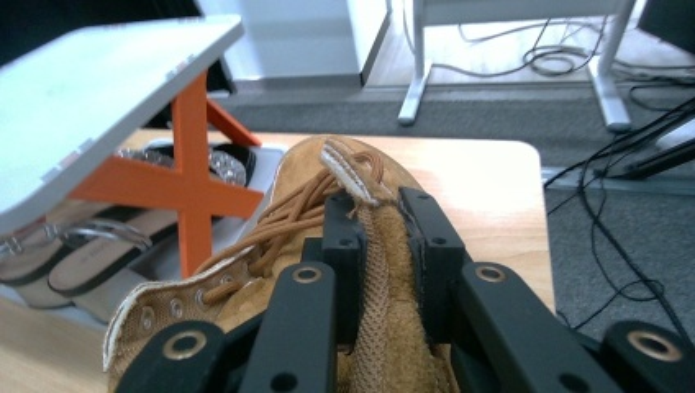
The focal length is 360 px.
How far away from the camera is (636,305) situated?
0.847 metres

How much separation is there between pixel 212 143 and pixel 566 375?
0.496 meters

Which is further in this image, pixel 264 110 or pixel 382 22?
pixel 382 22

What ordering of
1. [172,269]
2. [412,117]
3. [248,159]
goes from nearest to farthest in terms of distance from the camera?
1. [172,269]
2. [248,159]
3. [412,117]

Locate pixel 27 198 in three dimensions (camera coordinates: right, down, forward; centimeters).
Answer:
(-16.5, 0.2, 18.2)

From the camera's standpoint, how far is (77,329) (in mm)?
327

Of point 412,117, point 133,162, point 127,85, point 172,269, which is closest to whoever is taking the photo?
point 133,162

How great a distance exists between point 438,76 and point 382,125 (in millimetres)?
441

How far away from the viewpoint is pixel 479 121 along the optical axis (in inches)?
56.04

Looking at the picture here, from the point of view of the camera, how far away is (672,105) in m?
1.280

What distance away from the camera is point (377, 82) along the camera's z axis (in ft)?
5.748

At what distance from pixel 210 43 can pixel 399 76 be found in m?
1.588

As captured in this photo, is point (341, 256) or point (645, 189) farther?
point (645, 189)

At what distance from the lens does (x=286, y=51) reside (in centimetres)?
172.5

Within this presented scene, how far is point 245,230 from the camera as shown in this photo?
14.27 inches

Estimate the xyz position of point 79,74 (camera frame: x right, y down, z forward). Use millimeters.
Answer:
(-231, -105, 305)

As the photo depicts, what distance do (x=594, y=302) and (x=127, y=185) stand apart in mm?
1022

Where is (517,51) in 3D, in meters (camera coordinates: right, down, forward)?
(0.834, -0.707, 1.733)

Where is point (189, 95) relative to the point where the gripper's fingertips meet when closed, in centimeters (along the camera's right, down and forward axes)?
(-13.2, -8.5, 16.6)

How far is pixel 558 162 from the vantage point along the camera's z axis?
1201 millimetres

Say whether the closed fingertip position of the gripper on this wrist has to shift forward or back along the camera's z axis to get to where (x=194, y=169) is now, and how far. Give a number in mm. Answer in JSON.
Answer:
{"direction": "forward", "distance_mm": 176}

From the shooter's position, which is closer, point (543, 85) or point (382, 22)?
point (543, 85)

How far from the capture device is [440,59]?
180.2cm

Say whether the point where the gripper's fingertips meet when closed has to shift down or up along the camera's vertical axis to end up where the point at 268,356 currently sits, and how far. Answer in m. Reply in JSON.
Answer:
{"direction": "down", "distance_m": 0.017}

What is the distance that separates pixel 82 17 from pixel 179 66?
53.14 inches

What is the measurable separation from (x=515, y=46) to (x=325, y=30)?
953 mm

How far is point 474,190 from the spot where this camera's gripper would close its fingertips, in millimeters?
273
